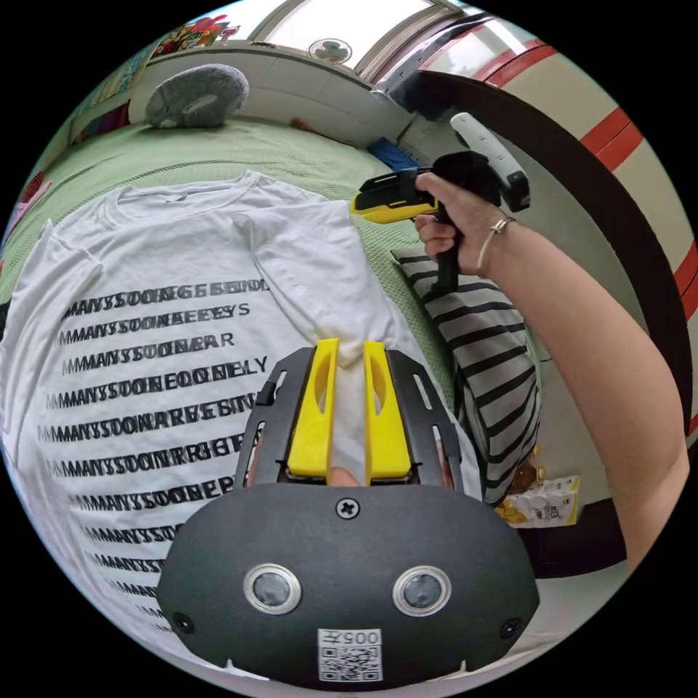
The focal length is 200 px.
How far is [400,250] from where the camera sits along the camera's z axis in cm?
31.2

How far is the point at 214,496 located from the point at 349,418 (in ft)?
0.43

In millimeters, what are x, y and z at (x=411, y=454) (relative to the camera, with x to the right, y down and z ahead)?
(22, 36, 67)

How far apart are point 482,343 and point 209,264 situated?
0.34 metres

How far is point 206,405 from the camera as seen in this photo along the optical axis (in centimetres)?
13.2

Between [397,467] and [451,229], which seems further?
[451,229]

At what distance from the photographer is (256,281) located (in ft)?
0.63

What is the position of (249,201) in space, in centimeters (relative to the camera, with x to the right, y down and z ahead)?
(-14.5, -21.5, 21.9)

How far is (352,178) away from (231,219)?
0.52 m

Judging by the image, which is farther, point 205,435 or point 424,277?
point 424,277

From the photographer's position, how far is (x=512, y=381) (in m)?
0.22

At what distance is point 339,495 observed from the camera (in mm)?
50

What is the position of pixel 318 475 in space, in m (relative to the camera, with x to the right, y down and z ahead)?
(-0.012, 0.041, 0.062)

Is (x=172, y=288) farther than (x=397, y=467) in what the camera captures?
Yes

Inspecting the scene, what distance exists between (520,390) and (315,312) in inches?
11.25

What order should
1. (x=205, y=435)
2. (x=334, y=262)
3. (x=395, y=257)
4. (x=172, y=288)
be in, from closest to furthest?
1. (x=205, y=435)
2. (x=172, y=288)
3. (x=334, y=262)
4. (x=395, y=257)

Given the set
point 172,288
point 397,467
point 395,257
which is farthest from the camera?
point 395,257

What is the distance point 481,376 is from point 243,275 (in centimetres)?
29.7

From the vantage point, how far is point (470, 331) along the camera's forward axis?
24.1 centimetres

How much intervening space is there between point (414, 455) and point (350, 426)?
11.9cm

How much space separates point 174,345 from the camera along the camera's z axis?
0.13 meters

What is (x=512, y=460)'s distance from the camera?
0.20m

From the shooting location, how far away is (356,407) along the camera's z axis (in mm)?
190
